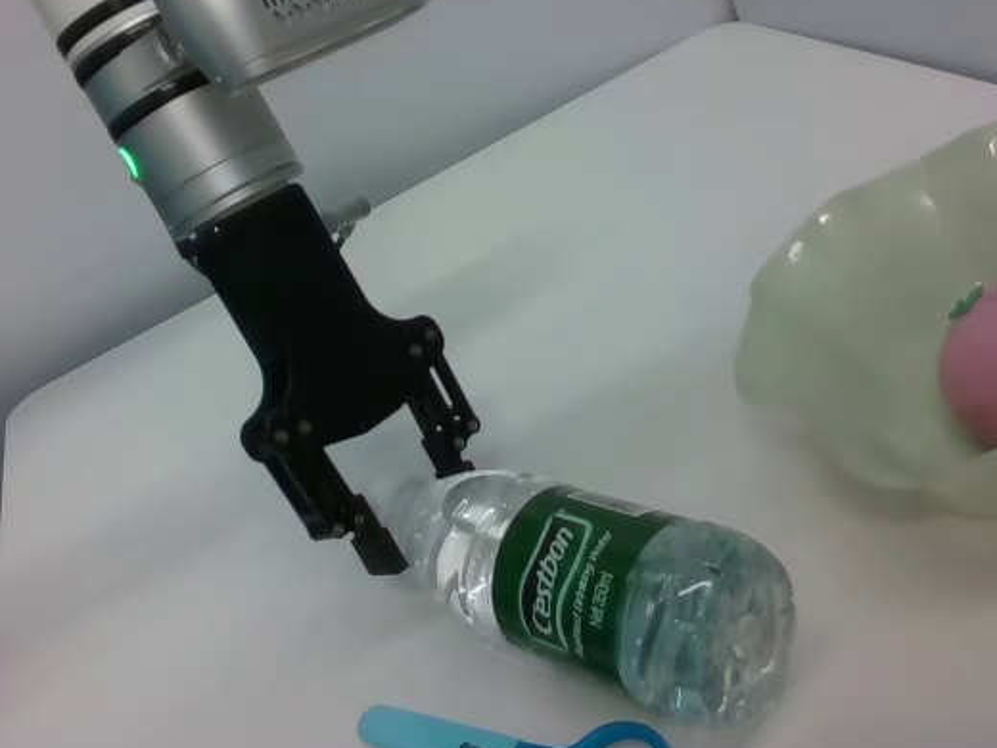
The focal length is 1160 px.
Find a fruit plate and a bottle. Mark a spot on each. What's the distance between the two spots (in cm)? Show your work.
Fruit plate: pixel (857, 294), depth ≈ 47.6 cm
Bottle: pixel (670, 605), depth ≈ 33.9 cm
Gap across the image ≈ 13.9 cm
Depth gap = 47.6 - 33.9 = 13.7 cm
Distance = √(gap across the image² + depth gap²) = √(13.9² + 13.7²) = 19.5 cm
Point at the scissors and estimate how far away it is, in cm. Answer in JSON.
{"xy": [453, 739], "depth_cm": 40.0}
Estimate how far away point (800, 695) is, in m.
0.367
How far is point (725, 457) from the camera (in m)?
0.472
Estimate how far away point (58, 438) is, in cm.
73.3
